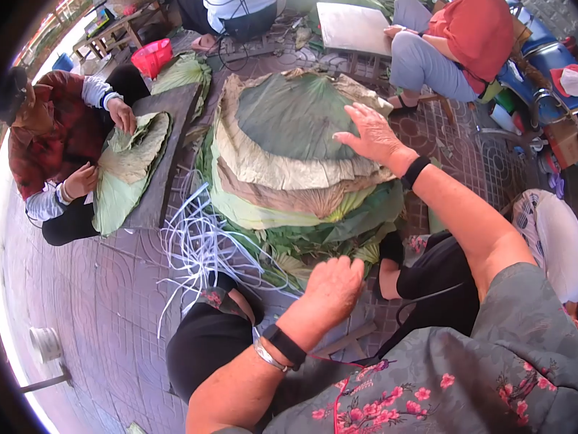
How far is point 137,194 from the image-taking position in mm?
474

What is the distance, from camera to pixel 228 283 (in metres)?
0.732

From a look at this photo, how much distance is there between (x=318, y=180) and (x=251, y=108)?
0.218 meters

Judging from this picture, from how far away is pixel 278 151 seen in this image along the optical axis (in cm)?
42.0

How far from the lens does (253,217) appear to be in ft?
1.497

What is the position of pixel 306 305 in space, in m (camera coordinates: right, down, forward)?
(0.021, 0.114, 0.272)

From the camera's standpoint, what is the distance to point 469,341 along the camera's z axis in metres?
0.122

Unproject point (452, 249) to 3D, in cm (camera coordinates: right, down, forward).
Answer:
(30.6, 6.2, 33.1)

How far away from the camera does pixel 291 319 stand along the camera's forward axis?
26.1cm

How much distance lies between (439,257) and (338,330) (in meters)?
0.499

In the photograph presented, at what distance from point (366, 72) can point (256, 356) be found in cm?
123.8

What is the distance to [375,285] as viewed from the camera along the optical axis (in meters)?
0.722

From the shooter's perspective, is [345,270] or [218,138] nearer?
[345,270]

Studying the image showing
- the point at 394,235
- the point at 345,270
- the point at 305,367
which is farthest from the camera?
the point at 394,235

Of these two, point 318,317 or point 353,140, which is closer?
point 318,317

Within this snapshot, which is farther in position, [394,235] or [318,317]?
[394,235]

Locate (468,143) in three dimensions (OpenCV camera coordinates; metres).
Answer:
(0.938, -0.402, 0.844)

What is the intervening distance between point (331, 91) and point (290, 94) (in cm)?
9.8

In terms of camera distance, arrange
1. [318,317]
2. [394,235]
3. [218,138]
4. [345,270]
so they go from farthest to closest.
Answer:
[394,235] > [218,138] > [345,270] > [318,317]

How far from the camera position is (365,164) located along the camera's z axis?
0.427 meters

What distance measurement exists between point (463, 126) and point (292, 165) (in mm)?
1137

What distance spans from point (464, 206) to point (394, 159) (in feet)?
0.443

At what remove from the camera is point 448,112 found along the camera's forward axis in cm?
84.9
